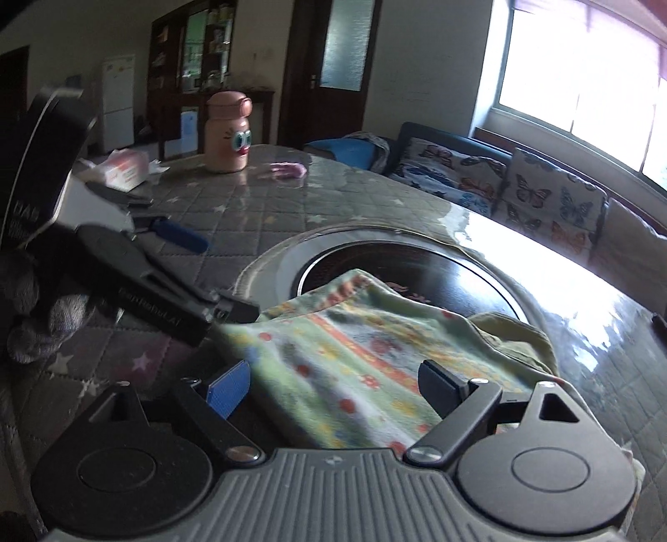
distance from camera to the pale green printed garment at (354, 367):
18.7cm
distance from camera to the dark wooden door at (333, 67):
223.0cm
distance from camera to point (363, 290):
26.1cm
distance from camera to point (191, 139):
356.0cm
